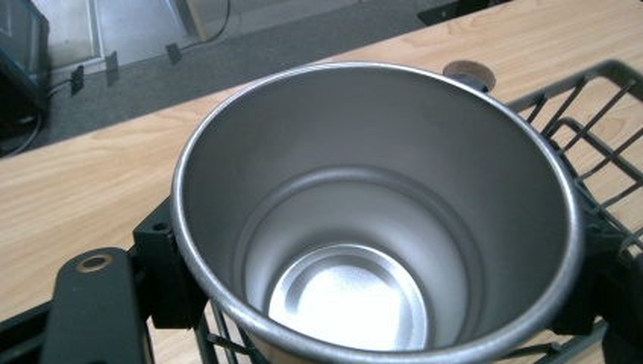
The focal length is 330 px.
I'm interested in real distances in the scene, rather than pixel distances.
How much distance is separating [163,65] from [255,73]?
38.8cm

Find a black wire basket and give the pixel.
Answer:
(599, 152)

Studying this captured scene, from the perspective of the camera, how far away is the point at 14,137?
114.3 cm

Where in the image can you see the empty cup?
[363,228]

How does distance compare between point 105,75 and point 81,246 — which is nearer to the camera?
point 81,246

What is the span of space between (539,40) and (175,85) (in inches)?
48.41

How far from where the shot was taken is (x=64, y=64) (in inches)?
52.87

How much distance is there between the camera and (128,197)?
253 mm

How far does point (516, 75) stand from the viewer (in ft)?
1.023

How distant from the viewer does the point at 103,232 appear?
0.780 feet

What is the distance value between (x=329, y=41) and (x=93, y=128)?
95.2 cm

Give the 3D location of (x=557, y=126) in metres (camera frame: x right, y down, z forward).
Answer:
(0.150, -0.035, 0.208)

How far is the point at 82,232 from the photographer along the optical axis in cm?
23.8

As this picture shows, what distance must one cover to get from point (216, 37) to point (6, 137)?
2.737ft

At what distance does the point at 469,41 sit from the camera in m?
0.341

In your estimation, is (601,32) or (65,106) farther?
(65,106)

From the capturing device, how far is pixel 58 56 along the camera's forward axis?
1366 millimetres

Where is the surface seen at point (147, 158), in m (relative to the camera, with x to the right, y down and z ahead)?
(-0.144, -0.020, 0.272)

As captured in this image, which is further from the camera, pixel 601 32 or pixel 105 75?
pixel 105 75
